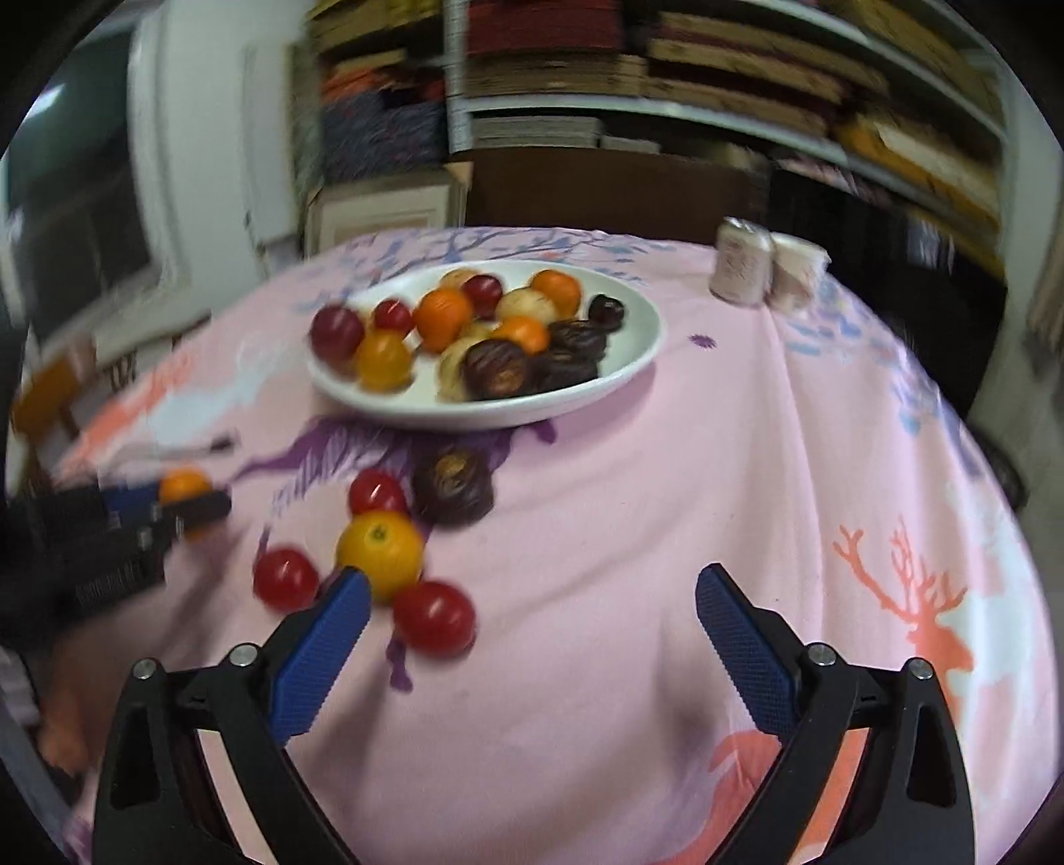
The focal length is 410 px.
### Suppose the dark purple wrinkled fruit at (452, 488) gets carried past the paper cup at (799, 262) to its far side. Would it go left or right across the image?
right

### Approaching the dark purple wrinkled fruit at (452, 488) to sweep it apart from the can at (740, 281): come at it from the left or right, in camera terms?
right

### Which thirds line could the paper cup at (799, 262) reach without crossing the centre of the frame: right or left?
right

